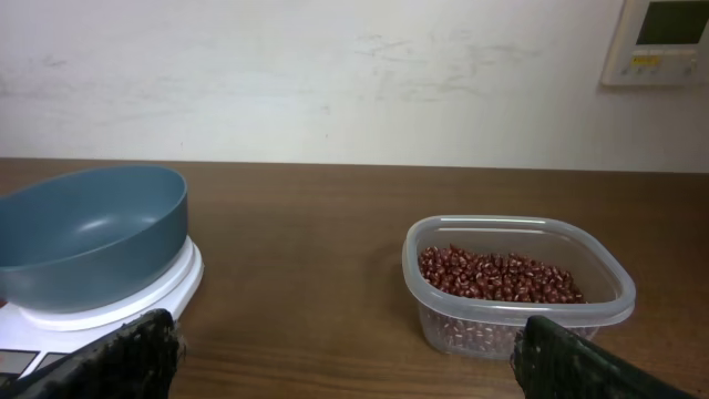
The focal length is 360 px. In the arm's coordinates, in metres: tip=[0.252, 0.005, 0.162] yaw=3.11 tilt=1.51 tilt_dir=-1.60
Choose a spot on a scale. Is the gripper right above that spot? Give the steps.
Scale: at (166, 290)
Spot straight below the gripper: below the image
Gap right in the image ≈ -0.165 m
Gap up in the image ≈ 0.170 m
Image right, in the arm's axes = (cos(yaw), sin(yaw)) = (cos(3.11), sin(3.11)) = (-1.000, 0.032)
Image up, in the arm's axes = (-sin(yaw), cos(yaw)) = (-0.032, -1.000)
Move = gap right × image right + gap up × image up = -0.165 × (-1.000, 0.032) + 0.170 × (-0.032, -1.000) = (0.160, -0.175) m
Target = tip + move = (0.252, 0.005) + (0.160, -0.175) = (0.412, -0.170) m
Distance to move = √(0.160² + (-0.175)²) = 0.237 m
Lined up (within 0.02 m)? 0.237 ≥ 0.02, so no
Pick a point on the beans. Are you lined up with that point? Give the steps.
Beans: at (500, 276)
Spot straight below the gripper: below the image
Gap right in the image ≈ 0.124 m
Gap up in the image ≈ 0.172 m
Image right, in the arm's axes = (cos(yaw), sin(yaw)) = (cos(3.11), sin(3.11)) = (-1.000, 0.032)
Image up, in the arm's axes = (-sin(yaw), cos(yaw)) = (-0.032, -1.000)
Move = gap right × image right + gap up × image up = 0.124 × (-1.000, 0.032) + 0.172 × (-0.032, -1.000) = (-0.130, -0.168) m
Target = tip + move = (0.252, 0.005) + (-0.130, -0.168) = (0.122, -0.163) m
Distance to move = √((-0.130)² + (-0.168)²) = 0.212 m
Lined up (within 0.02 m)? 0.212 ≥ 0.02, so no
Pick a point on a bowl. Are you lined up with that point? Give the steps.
Bowl: at (90, 226)
Spot straight below the gripper: below the image
Gap right in the image ≈ -0.275 m
Gap up in the image ≈ 0.244 m
Image right, in the arm's axes = (cos(yaw), sin(yaw)) = (cos(3.11), sin(3.11)) = (-1.000, 0.032)
Image up, in the arm's axes = (-sin(yaw), cos(yaw)) = (-0.032, -1.000)
Move = gap right × image right + gap up × image up = -0.275 × (-1.000, 0.032) + 0.244 × (-0.032, -1.000) = (0.267, -0.253) m
Target = tip + move = (0.252, 0.005) + (0.267, -0.253) = (0.519, -0.248) m
Distance to move = √(0.267² + (-0.253)²) = 0.368 m
Lined up (within 0.02 m)? 0.368 ≥ 0.02, so no
